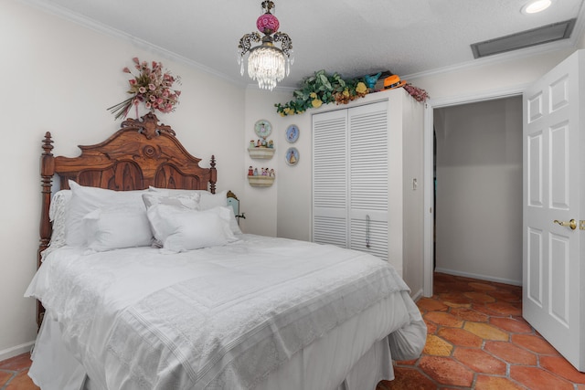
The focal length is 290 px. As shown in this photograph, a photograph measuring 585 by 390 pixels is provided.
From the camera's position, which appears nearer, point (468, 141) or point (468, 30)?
point (468, 30)

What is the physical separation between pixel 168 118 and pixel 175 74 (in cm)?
48

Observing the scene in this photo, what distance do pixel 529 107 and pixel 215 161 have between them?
317 centimetres

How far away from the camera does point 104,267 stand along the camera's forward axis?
1.57 metres

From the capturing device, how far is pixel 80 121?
7.93 feet

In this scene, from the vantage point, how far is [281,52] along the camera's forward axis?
1.76 m

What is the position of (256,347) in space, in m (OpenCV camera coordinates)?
(-0.12, 0.52, 1.00)

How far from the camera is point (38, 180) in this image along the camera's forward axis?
220 cm

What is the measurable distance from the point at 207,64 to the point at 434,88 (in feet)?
8.39

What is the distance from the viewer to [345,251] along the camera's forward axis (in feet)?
6.53

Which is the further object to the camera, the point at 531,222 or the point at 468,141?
the point at 468,141

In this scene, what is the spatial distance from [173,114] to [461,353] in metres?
3.29

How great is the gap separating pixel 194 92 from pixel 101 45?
92cm

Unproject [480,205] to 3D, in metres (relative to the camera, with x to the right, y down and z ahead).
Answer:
(2.56, 0.14, 4.02)

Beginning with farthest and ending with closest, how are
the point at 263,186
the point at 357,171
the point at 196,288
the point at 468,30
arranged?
the point at 263,186
the point at 357,171
the point at 468,30
the point at 196,288

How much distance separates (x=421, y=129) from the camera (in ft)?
11.1

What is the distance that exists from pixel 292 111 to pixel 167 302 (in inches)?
117

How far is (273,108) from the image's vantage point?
3887 millimetres

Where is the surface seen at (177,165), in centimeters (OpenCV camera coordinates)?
(-116, -30, 299)

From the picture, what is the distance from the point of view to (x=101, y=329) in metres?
1.17

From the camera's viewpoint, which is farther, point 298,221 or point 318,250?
point 298,221

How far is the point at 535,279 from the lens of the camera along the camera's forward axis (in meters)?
2.54

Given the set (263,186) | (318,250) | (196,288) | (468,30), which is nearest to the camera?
(196,288)
